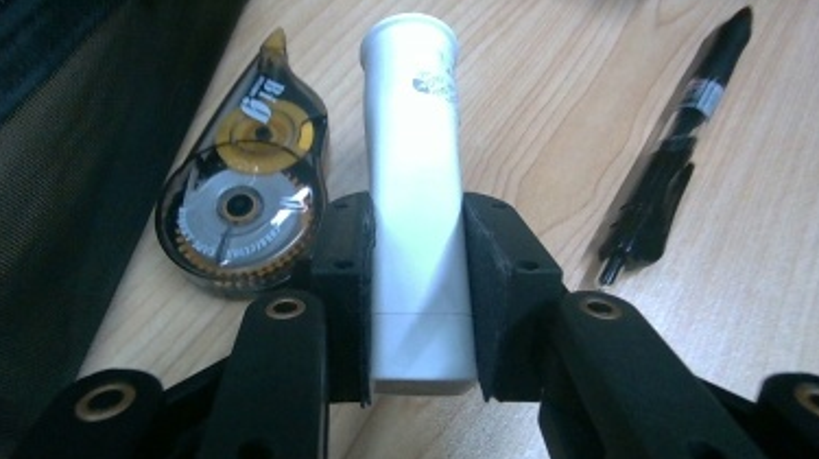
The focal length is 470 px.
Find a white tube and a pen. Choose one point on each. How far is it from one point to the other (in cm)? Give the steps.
White tube: pixel (416, 199), depth: about 10.4 cm
Pen: pixel (675, 154), depth: about 15.0 cm
Offset in the image plane: about 8.9 cm
Depth offset = 15.0 - 10.4 = 4.6 cm
Straight-line distance = sqrt(offset in the image plane^2 + depth offset^2) = sqrt(8.9^2 + 4.6^2) = 10.0 cm
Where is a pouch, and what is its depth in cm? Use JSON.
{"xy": [27, 140], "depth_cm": 9.0}
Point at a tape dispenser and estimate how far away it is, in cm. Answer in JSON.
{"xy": [241, 202], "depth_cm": 13.4}
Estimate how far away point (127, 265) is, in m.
0.142
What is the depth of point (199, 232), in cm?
13.1
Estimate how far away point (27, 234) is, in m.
0.098
